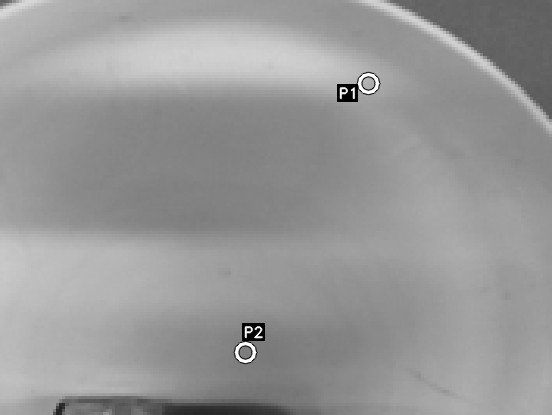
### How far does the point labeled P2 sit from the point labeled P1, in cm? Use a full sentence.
The distance from the point labeled P1 to the point labeled P2 is 6.7 cm.

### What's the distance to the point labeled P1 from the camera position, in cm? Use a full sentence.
The point labeled P1 lies at roughly 12.8 cm from the camera.

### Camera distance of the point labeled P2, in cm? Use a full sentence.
The range from the camera to the point labeled P2 is 14.4 cm.

